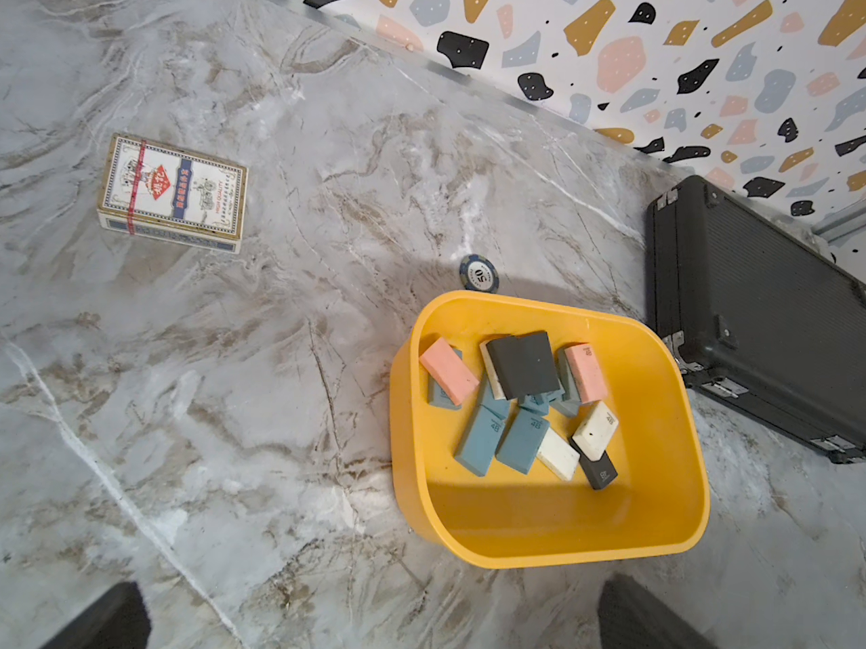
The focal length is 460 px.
[request] To grab the printed card pack from the side while staying clear of the small round chip located at (x=477, y=272), approach from its right or left side, camera's view?
[reply] left
[request] Which way would you flick the small round chip located at (x=477, y=272), left or right from the camera's view, to shrink its gap to the printed card pack?
[reply] left
